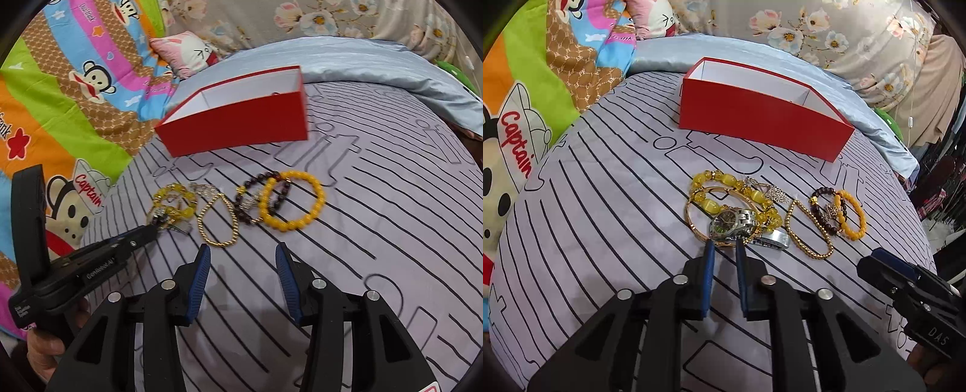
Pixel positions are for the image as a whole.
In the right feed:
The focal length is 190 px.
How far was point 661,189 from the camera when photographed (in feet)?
0.50

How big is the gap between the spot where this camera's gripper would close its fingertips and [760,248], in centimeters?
3.0

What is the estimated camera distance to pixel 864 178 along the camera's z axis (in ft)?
0.81

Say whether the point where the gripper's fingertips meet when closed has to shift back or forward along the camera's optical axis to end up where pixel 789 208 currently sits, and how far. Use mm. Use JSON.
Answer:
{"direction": "forward", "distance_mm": 41}

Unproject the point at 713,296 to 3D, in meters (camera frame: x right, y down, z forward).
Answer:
(-0.007, 0.066, 0.109)

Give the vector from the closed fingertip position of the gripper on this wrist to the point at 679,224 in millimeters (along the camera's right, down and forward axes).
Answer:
(-34, -13, 8)

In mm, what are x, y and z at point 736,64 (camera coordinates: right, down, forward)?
(23, -250, 288)

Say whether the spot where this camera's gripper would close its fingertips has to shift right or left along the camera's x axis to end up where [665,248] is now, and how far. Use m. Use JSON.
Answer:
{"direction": "left", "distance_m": 0.042}

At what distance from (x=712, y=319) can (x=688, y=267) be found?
44 mm

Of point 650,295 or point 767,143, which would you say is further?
point 767,143

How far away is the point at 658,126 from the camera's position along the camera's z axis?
0.678 feet

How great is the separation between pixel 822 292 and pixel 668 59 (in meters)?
0.47

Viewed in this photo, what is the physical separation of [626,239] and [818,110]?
35.3cm

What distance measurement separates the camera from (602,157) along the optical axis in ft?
0.52

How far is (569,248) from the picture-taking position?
99 mm

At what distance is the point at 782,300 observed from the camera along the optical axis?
6.3cm

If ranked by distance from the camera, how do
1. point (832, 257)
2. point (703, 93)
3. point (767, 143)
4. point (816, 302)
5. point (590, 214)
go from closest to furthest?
point (816, 302), point (590, 214), point (832, 257), point (703, 93), point (767, 143)

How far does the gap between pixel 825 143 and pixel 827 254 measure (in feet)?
0.49

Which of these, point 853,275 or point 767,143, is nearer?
point 853,275

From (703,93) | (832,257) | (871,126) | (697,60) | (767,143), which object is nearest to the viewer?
(832,257)

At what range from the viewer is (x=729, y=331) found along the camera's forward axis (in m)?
0.10

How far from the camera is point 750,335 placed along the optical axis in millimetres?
96

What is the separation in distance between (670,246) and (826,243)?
5.48 inches

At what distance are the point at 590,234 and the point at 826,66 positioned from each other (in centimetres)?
143.2

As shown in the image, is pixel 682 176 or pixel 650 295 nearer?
pixel 650 295

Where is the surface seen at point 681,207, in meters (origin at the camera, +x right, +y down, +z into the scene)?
(-0.034, 0.009, 0.147)

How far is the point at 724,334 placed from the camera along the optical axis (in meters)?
0.09
